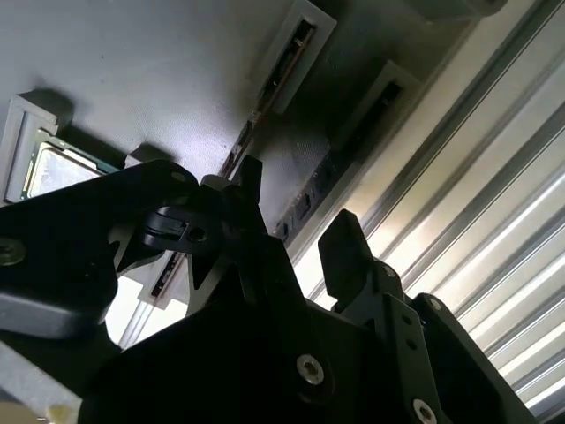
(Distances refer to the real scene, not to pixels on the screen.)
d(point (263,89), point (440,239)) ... 12.1cm
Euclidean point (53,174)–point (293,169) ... 10.3cm
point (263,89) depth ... 12.1cm
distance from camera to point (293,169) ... 15.4cm
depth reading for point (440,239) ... 18.1cm
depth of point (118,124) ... 14.8cm
